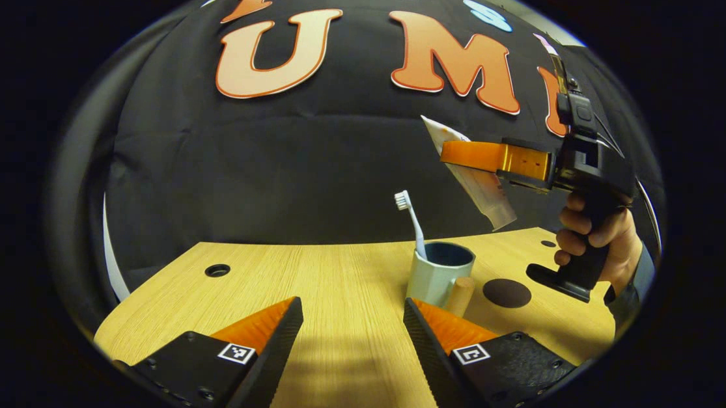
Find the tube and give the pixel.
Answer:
[479,183]

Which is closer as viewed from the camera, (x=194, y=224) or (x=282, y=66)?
(x=282, y=66)

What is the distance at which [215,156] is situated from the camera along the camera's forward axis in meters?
0.39

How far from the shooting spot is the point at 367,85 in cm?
37.2

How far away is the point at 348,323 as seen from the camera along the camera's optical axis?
0.24 meters

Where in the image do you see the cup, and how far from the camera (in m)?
(440,274), 0.212 m

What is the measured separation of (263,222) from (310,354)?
36.8 centimetres

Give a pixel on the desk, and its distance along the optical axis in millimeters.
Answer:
[323, 280], 350 millimeters

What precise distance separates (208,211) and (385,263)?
1.522ft

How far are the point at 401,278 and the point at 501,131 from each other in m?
0.48

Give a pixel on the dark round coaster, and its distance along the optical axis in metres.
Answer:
(507,293), 0.279 metres

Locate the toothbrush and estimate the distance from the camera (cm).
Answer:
[420,244], 24.6 cm

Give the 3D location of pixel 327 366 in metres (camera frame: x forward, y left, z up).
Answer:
(0.164, 0.036, -0.209)

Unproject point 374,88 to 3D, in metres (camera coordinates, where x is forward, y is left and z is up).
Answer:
(0.376, -0.029, 0.277)

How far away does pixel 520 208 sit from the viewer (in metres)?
0.54

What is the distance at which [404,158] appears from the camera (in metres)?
0.44

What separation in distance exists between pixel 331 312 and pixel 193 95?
63.1 cm

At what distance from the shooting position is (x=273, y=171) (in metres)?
0.42

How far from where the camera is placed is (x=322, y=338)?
213 mm

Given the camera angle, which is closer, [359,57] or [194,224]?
[359,57]

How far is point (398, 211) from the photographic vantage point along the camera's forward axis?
19.21 inches

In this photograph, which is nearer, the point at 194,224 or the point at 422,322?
the point at 422,322
